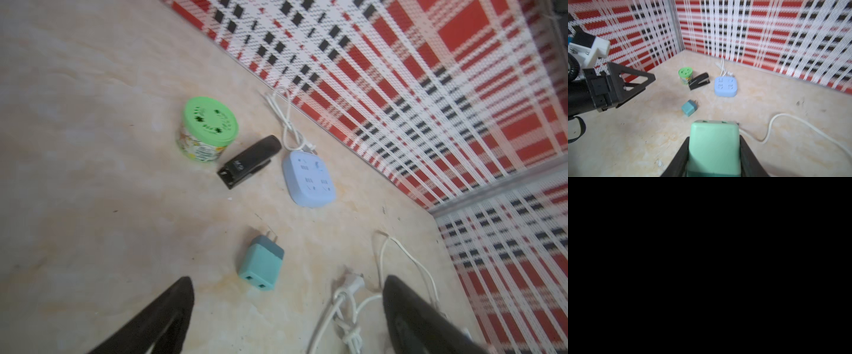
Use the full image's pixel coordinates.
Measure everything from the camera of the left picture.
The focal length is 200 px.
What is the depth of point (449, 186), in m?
0.75
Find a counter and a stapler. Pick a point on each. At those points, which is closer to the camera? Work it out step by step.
Counter: at (91, 153), depth ≈ 20.2 cm
Stapler: at (250, 161), depth ≈ 27.7 cm
Comparison: 20.2 < 27.7
Closer to the camera: counter
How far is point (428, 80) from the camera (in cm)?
50.4
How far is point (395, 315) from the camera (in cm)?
8.3
